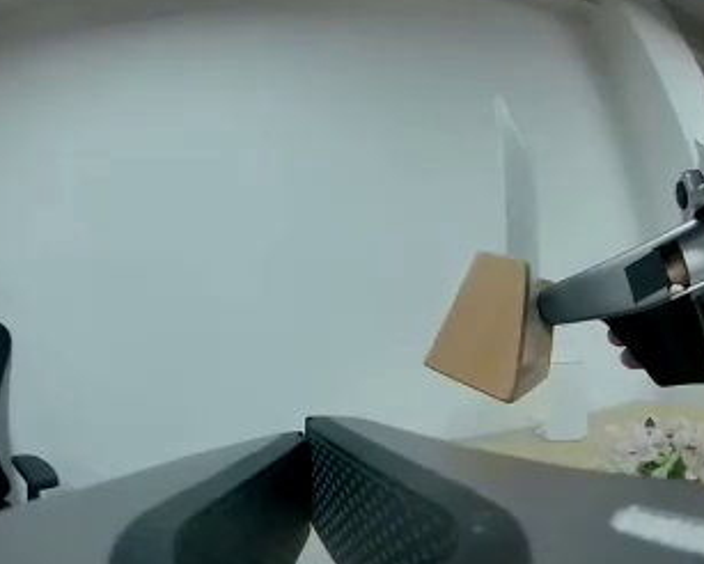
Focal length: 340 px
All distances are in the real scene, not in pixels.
* **line length point (x=322, y=253) to point (x=49, y=271):** 879 mm
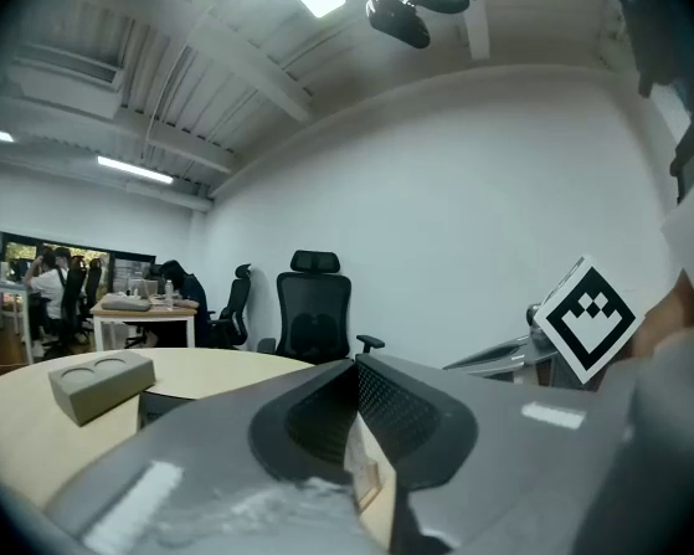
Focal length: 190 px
* **line length point (x=387, y=199) to point (x=258, y=308):** 1750 mm
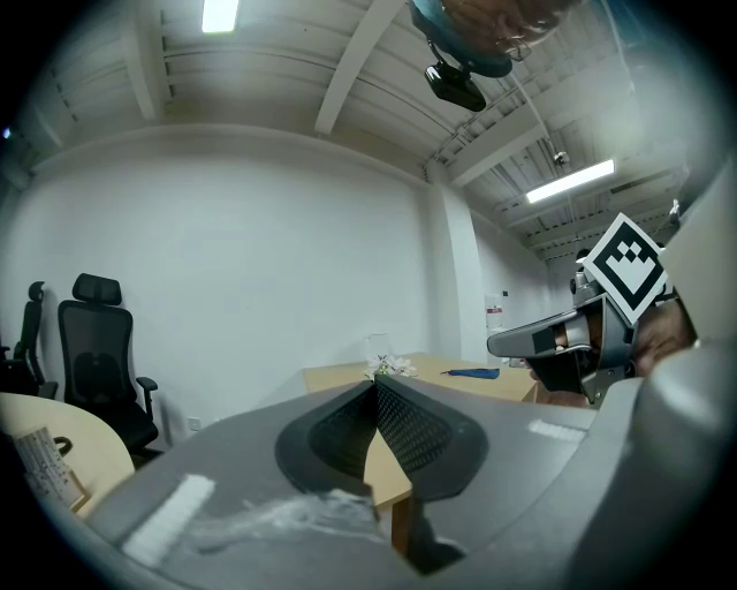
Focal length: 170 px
* **line length point (x=516, y=174) to point (x=470, y=188):** 701 mm
